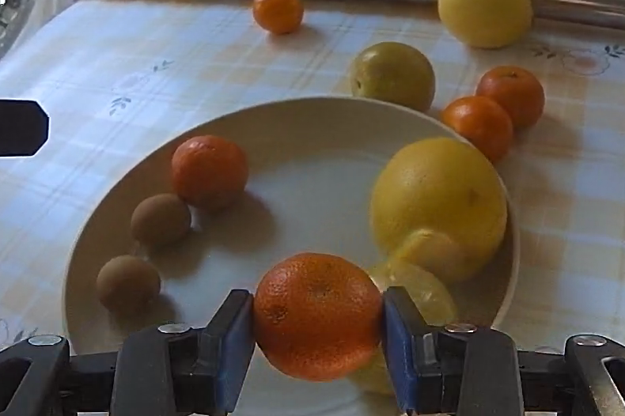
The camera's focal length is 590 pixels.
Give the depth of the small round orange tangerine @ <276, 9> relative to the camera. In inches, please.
16.6in

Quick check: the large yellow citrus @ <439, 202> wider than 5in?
no

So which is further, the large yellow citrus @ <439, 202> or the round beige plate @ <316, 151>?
the round beige plate

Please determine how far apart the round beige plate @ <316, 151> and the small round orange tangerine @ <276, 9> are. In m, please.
0.157m

